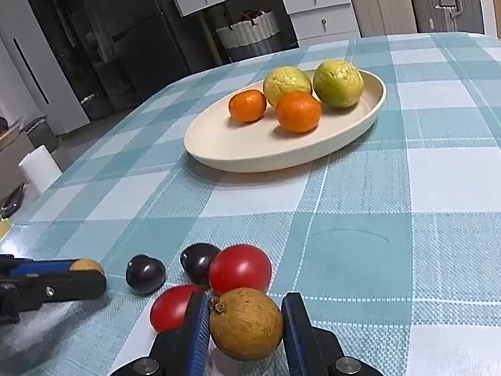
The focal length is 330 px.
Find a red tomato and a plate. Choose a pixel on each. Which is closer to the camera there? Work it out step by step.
Red tomato: pixel (239, 265), depth ≈ 16.0 cm
Plate: pixel (236, 142), depth ≈ 32.0 cm
Comparison: 16.0 < 32.0
Closer: red tomato
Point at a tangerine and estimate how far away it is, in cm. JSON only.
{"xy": [299, 110], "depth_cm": 26.8}
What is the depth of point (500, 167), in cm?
17.6
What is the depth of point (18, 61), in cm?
255.1
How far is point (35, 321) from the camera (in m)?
0.223
